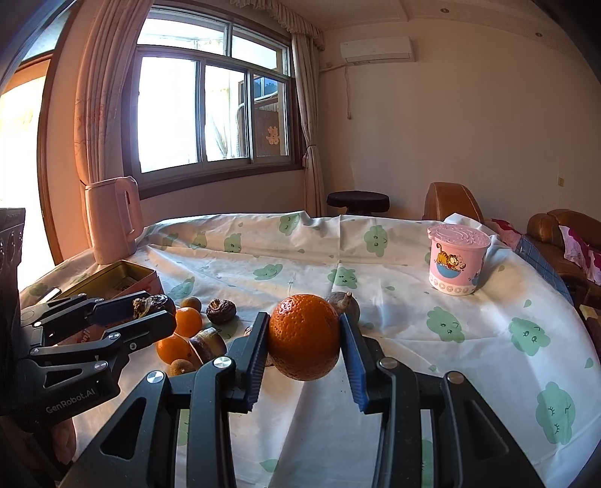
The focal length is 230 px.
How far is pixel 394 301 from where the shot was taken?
285mm

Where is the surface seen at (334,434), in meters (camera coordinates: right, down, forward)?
(0.023, 0.130, 0.133)

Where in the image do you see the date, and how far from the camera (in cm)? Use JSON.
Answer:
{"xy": [150, 305], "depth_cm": 13.5}

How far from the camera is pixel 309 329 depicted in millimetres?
98

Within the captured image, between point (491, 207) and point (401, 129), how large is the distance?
1216 mm

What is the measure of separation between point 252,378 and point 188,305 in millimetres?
229

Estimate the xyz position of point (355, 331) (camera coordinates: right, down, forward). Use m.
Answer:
(0.023, 0.033, 0.098)

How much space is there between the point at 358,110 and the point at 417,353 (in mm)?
2583

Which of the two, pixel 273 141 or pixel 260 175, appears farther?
pixel 273 141

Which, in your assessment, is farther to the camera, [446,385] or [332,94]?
[332,94]

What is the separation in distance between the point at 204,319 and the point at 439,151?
2.421m

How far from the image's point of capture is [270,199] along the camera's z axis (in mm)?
2031

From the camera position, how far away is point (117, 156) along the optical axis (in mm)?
848

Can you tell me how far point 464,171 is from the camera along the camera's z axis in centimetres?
174.0

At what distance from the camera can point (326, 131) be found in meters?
2.330

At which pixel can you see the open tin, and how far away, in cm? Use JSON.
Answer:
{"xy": [145, 280], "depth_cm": 27.2}

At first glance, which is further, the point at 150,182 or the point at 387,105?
the point at 387,105

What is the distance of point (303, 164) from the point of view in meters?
2.313

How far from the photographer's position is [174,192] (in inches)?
49.30
